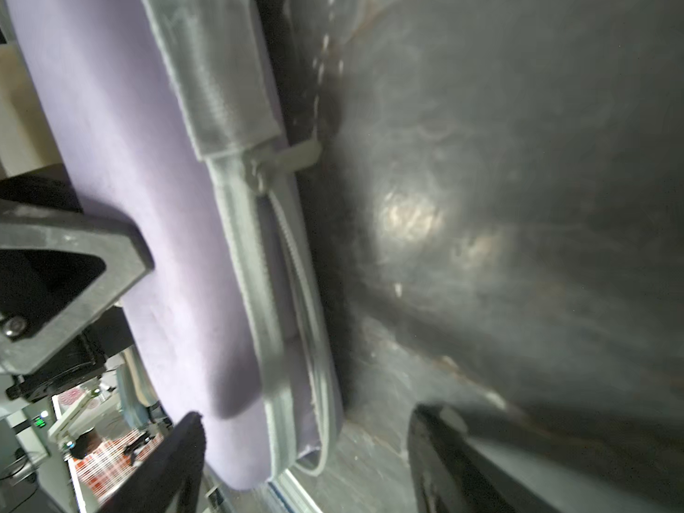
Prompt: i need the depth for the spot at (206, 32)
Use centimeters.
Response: Approx. 6.0 cm

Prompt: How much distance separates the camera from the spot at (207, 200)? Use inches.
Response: Approx. 3.1 in

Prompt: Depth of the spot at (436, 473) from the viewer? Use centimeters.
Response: Approx. 8.0 cm

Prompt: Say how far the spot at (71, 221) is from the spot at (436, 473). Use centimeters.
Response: Approx. 12.9 cm

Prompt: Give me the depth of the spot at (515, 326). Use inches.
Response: Approx. 2.6 in

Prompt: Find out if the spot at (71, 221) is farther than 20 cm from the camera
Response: No

